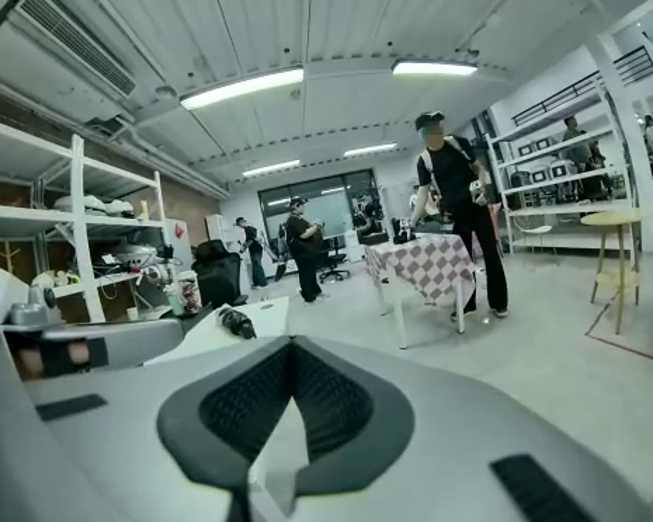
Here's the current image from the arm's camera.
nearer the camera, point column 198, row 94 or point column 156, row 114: Point column 198, row 94
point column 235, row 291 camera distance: 1.85 meters
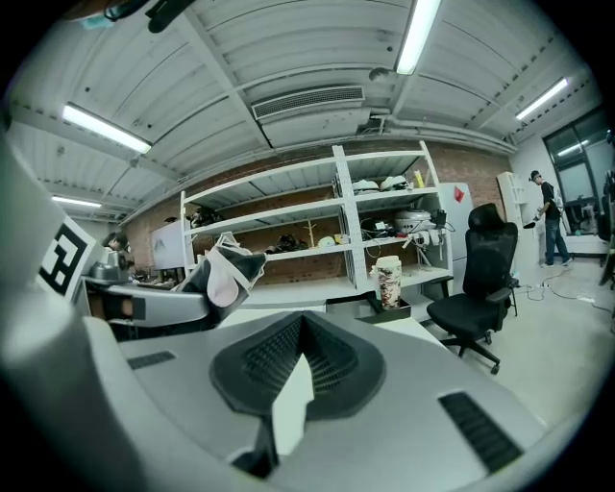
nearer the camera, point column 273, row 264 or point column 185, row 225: Point column 185, row 225
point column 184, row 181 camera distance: 2.27 meters
